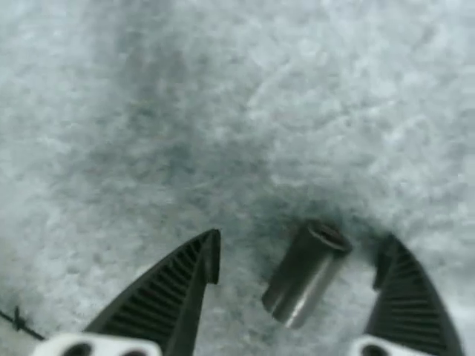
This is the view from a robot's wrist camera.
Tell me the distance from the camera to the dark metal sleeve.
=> 4.4 inches
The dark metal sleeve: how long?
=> 1.5 inches
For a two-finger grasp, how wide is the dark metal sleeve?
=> 0.7 inches
